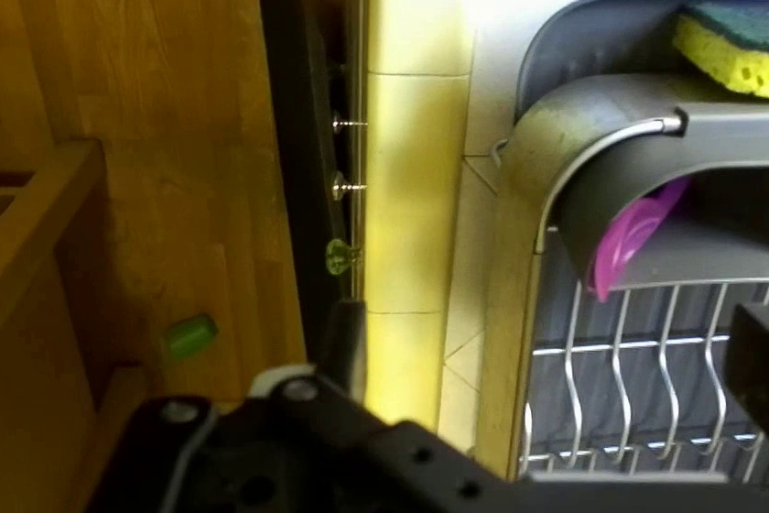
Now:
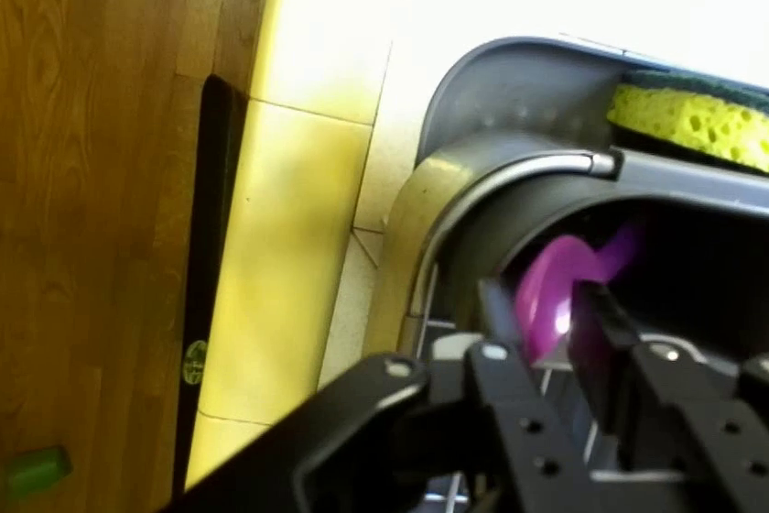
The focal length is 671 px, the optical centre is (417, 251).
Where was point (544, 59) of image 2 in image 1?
[616, 6]
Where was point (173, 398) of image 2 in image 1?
[289, 262]
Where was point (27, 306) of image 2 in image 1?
[148, 202]
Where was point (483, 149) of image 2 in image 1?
[577, 114]
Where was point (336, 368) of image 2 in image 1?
[465, 262]
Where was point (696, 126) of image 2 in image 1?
[746, 76]
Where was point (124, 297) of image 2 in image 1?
[228, 180]
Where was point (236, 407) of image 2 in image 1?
[394, 304]
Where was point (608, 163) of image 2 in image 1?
[676, 123]
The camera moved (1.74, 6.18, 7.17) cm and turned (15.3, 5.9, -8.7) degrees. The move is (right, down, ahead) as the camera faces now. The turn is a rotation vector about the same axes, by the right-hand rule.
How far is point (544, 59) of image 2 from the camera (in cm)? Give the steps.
Match in image 1: (616, 6)
Lens distortion: small
Without the rotation = (616, 6) rotated by (-15.3, -5.9, 8.7) degrees = (553, 223)
Disparity in y = 223 - 59 = 164 px
Pixels from centre = 223 - 251 = -28 px
Depth = (focal length * move down - pixels from centre * move ahead) / disparity = (671 * 6.18 - (-28) * 7.17) / 164 = (4146.78 - (-200.76)) / 164 = 4347.54 / 164 = 26.5 cm
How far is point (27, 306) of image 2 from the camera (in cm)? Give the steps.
Match in image 1: (148, 202)
Lens distortion: small
Without the rotation = (148, 202) rotated by (-15.3, -5.9, 8.7) degrees = (59, 336)
Disparity in x = 59 - 27 = 32 px
Pixels from centre = 59 - 417 = -358 px
Depth = (focal length * move right - pixels from centre * move ahead) / disparity = (671 * 1.74 - (-358) * 7.17) / 32 = (1167.54 - (-2566.86)) / 32 = 3734.4 / 32 = 116.7 cm
